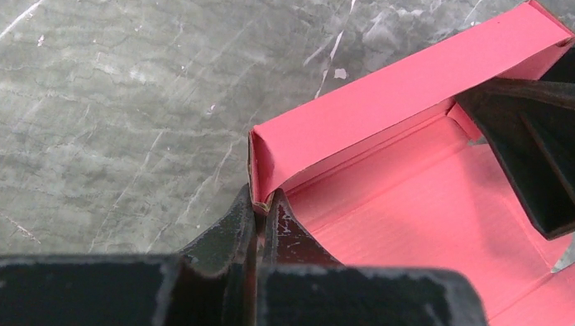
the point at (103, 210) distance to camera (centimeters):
15.9
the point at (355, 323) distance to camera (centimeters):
3.1
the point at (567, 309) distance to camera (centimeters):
17.9
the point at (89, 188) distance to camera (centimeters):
15.6
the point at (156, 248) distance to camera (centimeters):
16.9
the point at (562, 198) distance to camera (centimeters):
15.1
